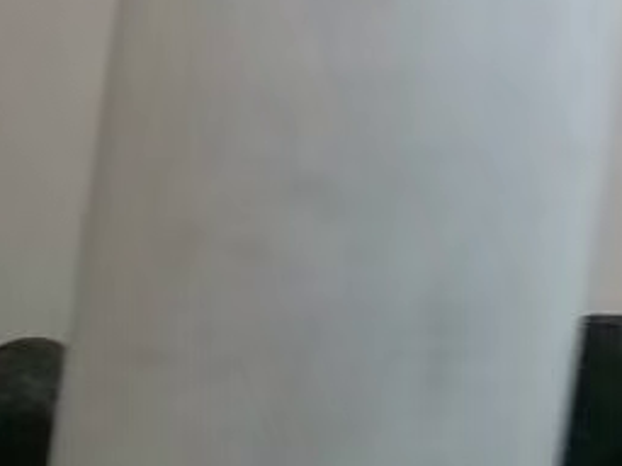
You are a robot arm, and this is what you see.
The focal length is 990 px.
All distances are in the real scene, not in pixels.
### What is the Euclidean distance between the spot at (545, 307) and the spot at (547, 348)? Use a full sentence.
As the crow flies, the spot at (545, 307) to the spot at (547, 348) is 0.3 centimetres.

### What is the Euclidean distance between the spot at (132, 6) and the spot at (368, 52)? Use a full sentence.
As the crow flies, the spot at (132, 6) to the spot at (368, 52) is 1.6 centimetres.

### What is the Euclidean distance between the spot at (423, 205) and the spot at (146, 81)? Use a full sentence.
As the crow flies, the spot at (423, 205) to the spot at (146, 81) is 1.8 centimetres.

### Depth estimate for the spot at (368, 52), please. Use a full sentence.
The distance between the lens and the spot at (368, 52) is 5.7 centimetres.

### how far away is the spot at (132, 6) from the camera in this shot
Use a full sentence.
Along the camera's viewing axis, the spot at (132, 6) is 6.2 centimetres out.

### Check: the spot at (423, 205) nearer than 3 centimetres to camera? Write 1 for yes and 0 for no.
0

